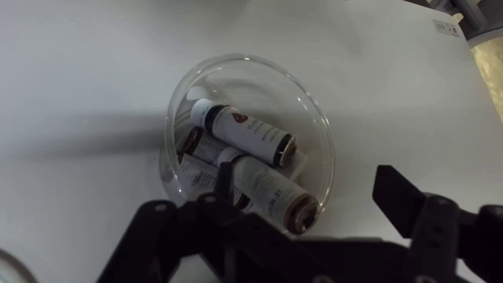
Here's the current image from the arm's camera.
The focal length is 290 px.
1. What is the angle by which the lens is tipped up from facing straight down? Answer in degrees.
Around 35 degrees.
